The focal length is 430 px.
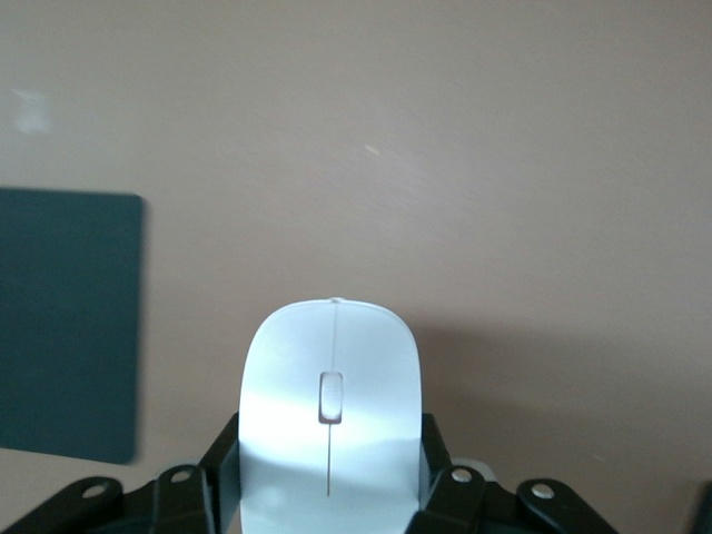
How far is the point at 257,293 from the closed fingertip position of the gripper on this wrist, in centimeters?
16.5

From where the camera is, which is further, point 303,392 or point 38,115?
point 38,115

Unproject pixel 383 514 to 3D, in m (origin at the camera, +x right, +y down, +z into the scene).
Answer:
(0.008, 0.079, 0.139)

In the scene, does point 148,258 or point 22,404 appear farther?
point 22,404

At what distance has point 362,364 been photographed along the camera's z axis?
0.137m

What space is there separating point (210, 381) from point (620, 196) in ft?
1.010

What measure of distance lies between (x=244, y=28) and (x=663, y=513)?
432 millimetres

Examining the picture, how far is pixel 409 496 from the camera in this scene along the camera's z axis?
13.8cm

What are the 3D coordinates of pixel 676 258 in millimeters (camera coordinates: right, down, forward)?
(200, -8, 270)

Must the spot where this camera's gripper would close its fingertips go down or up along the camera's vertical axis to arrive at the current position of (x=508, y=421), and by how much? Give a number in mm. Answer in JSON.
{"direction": "down", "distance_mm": 39}

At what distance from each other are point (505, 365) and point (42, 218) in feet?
1.181

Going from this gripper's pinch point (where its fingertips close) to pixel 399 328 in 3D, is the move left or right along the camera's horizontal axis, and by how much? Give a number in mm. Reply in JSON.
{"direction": "right", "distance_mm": 24}

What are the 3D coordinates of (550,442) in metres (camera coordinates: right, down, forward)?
(0.128, 0.114, 0.287)

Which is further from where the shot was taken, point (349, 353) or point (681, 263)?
point (681, 263)

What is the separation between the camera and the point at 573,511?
97 mm

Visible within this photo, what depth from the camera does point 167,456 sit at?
1.071 ft

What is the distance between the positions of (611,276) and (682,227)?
5.2 centimetres

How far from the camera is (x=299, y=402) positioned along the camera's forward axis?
0.135m

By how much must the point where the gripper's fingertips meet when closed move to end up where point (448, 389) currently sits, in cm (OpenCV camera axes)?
(7.1, 1.8, 13.0)

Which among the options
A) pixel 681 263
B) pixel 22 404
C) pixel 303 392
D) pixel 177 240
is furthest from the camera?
pixel 22 404

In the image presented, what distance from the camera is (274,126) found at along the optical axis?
30.1 centimetres

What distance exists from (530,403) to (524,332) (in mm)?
48

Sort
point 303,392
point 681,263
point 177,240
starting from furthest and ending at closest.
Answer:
point 177,240 > point 681,263 > point 303,392

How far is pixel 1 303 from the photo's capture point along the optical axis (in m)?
0.339

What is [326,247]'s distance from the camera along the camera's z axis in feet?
0.986

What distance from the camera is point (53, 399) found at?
0.337m
